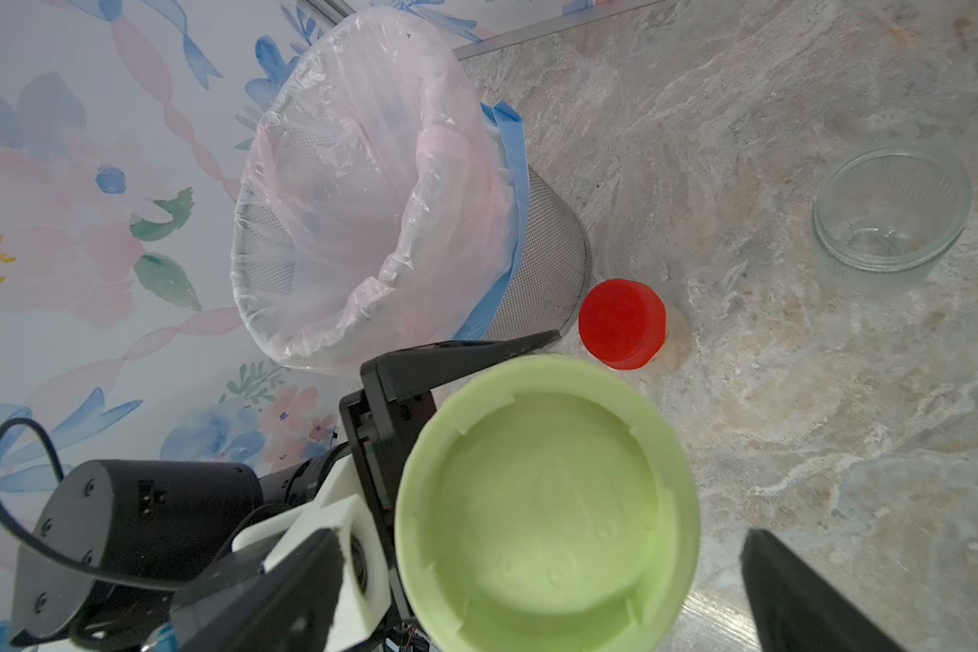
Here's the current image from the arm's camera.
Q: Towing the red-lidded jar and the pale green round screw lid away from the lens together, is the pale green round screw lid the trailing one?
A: Yes.
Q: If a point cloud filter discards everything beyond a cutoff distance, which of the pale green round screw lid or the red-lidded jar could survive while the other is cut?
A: The pale green round screw lid.
